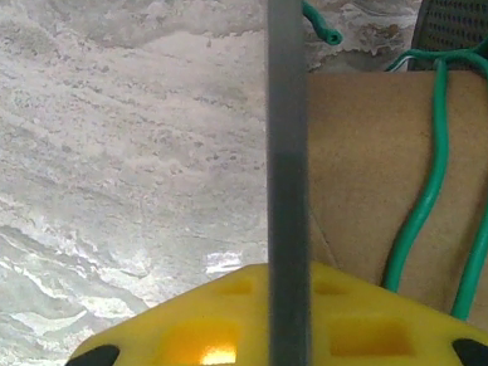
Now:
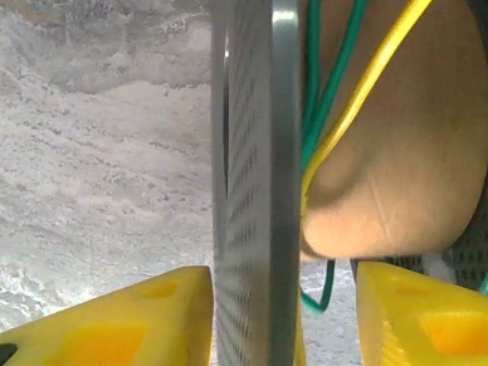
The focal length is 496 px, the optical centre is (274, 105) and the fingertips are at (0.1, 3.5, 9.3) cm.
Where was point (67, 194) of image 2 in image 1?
[113, 155]
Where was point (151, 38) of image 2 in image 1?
out of view
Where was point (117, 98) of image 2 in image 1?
[157, 51]
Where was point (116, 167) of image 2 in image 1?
[161, 126]
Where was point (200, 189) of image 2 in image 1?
[251, 146]
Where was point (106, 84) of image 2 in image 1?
[144, 37]
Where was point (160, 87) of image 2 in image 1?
[202, 37]
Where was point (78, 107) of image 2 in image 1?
[117, 63]
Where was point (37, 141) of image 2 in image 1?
[78, 101]
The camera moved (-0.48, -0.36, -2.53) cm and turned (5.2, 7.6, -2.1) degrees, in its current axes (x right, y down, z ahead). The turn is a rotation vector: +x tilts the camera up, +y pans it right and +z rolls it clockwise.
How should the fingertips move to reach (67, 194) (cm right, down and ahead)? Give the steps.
Same point in image 1: (113, 155)
Lens distortion: small
Without the rotation = (113, 155) rotated by (-5.2, -7.6, 2.1) degrees = (31, 198)
Disparity in x = 31 - 67 = -36 px
Pixels from centre = 31 - 274 = -243 px
Depth = (focal length * move right - pixels from centre * move ahead) / disparity = (496 * (-0.48) - (-243) * (-2.53)) / (-36) = (-238.08 - 614.79) / (-36) = -852.87 / (-36) = 23.7 cm
Right of the camera = (x - centre x) * depth / focal length = (67 - 274) * 23.7 / 496 = -9.9 cm
Down from the camera = (y - centre y) * depth / focal length = (194 - 105) * 23.7 / 496 = 4.3 cm
From the fingertips = (right, down, depth) - fingertips = (-9.9, 4.3, 23.7) - (0.1, 3.5, 9.3) = (-10.0, 0.8, 14.4) cm
Is that point where the fingertips would close? no
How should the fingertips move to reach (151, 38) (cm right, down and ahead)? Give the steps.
Same point in image 1: out of view, so can't triangulate
Depth: about 24.3 cm
Right of the camera = (x - centre x) * depth / focal length = (151 - 274) * 24.3 / 496 = -6.0 cm
Down from the camera = (y - centre y) * depth / focal length = (38 - 105) * 24.3 / 496 = -3.3 cm
From the fingertips = (right, down, depth) - fingertips = (-6.0, -3.3, 24.3) - (0.1, 3.5, 9.3) = (-6.1, -6.8, 15.0) cm
Is that point where the fingertips would close? no
